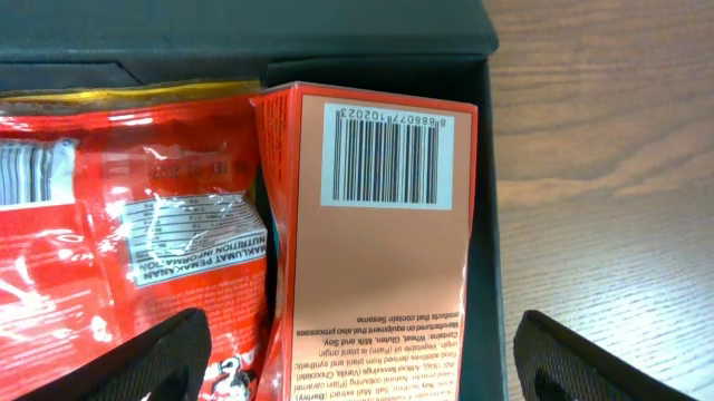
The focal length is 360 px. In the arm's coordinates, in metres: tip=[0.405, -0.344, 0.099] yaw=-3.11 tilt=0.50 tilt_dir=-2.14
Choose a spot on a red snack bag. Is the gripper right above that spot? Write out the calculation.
Red snack bag: at (132, 230)
Spot straight below the gripper: (345, 314)
Gap right in the picture: about -0.062 m
Gap up in the picture: about 0.023 m
Picture right, in the arm's axes = (cos(yaw), sin(yaw)) = (cos(-3.11), sin(-3.11)) = (-1.000, -0.032)
Picture up, in the arm's axes = (-sin(yaw), cos(yaw)) = (0.032, -1.000)
Move = gap right * picture right + gap up * picture up = -0.062 * (-1.000, -0.032) + 0.023 * (0.032, -1.000) = (0.063, -0.021) m
New position = tip + move = (0.405, -0.344) + (0.063, -0.021) = (0.468, -0.365) m
Distance to move = sqrt(0.063^2 + (-0.021)^2) = 0.066 m
Lined up (within 0.02 m)? 0.066 >= 0.02, so no
